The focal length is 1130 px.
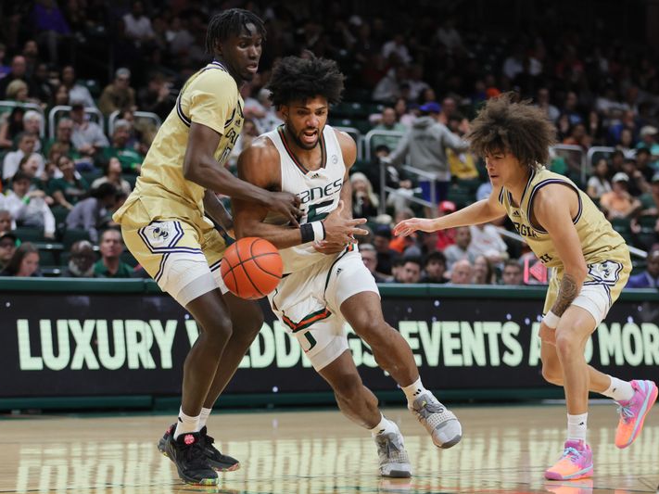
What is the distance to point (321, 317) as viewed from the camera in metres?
6.35

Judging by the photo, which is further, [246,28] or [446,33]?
[446,33]

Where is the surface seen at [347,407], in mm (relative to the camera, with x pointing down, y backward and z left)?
(885, -6262, -97)

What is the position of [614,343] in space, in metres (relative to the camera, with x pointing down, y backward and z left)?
(1.11, -13.08, -3.29)

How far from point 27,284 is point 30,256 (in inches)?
23.5

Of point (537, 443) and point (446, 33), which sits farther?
point (446, 33)

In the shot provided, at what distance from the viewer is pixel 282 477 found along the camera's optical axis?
617 cm

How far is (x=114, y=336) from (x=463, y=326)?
12.7ft

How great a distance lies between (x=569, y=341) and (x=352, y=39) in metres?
16.8

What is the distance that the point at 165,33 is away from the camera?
64.6 feet

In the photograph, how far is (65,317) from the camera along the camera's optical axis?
10.4 meters

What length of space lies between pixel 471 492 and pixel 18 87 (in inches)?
463

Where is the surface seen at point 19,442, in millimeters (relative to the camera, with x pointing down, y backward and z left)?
(1391, -8064, 2201)

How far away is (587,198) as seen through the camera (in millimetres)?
6793

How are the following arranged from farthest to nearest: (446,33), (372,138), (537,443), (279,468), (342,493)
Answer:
1. (446,33)
2. (372,138)
3. (537,443)
4. (279,468)
5. (342,493)

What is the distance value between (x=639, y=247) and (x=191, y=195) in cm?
1299

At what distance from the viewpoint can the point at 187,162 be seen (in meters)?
5.85

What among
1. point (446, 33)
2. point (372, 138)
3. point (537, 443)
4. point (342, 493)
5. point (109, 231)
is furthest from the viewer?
point (446, 33)

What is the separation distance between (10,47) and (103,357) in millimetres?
8519

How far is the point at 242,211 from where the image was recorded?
6.14 meters

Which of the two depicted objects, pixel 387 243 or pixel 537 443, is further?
pixel 387 243

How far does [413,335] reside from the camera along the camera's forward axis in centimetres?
1199

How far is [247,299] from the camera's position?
623 centimetres
